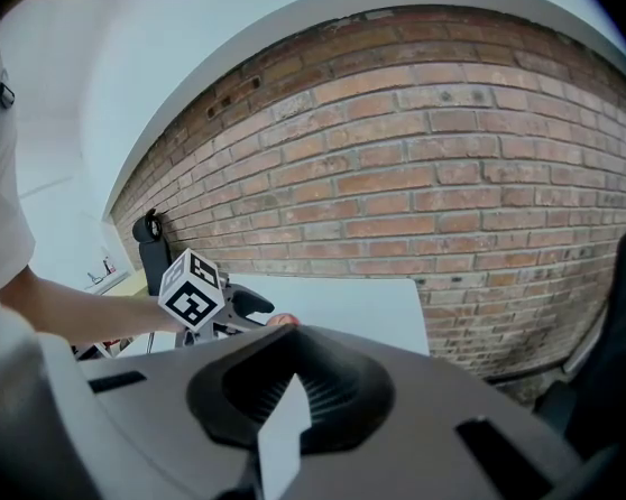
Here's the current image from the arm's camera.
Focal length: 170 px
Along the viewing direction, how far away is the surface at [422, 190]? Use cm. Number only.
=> 34.3
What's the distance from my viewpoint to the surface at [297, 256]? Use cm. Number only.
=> 54.2
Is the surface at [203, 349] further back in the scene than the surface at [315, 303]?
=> no
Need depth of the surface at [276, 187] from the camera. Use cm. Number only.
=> 46.3
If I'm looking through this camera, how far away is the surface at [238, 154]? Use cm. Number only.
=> 44.7
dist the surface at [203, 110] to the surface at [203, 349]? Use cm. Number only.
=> 69.1
